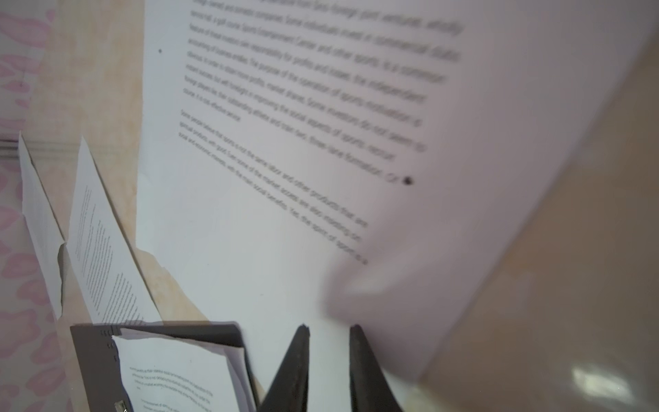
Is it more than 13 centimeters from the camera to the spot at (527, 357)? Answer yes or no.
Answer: No
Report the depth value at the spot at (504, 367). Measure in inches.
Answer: The spot at (504, 367) has a depth from the camera of 2.8 inches.
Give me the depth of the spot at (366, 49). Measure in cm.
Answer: From where the picture was taken, the spot at (366, 49) is about 8.3 centimeters away.
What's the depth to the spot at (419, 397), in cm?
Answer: From the lens, the spot at (419, 397) is about 8.6 centimeters away.
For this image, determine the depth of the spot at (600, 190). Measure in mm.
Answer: The camera is separated from the spot at (600, 190) by 57 millimeters.
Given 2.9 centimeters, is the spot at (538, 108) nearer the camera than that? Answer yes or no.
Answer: No
